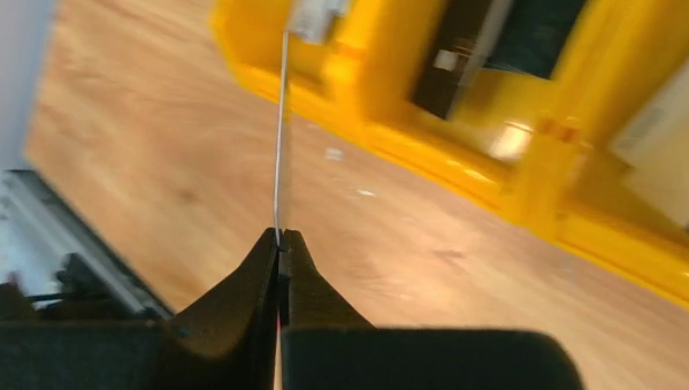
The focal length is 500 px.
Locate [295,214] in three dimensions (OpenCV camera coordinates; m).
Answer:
(-0.041, 0.016, 0.404)

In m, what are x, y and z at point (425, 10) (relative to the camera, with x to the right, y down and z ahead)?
(0.049, -0.115, 0.308)

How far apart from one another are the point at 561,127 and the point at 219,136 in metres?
0.31

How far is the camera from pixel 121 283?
0.54 metres

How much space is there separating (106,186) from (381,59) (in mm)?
396

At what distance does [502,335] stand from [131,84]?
1.819 ft

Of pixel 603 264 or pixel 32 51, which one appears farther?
pixel 32 51

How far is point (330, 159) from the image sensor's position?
1.259 ft

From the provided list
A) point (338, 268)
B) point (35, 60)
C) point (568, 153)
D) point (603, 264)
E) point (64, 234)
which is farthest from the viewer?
point (35, 60)

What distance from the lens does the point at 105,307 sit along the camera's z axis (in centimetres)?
52.9

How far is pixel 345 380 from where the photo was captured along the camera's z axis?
0.03 m

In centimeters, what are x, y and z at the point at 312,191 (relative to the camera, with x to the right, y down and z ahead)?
(-2.6, -0.3, 39.5)

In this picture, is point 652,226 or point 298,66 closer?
point 652,226

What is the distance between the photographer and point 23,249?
660mm

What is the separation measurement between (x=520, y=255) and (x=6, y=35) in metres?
0.66

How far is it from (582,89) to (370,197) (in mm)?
177

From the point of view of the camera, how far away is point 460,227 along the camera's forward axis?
333 mm

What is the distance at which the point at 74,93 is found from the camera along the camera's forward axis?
0.58m

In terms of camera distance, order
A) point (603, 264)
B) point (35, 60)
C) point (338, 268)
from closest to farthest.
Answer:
1. point (603, 264)
2. point (338, 268)
3. point (35, 60)

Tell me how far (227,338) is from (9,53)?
72.4 cm

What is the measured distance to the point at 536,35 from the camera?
0.912 ft

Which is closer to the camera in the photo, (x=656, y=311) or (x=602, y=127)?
(x=602, y=127)

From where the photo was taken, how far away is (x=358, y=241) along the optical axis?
37.4cm
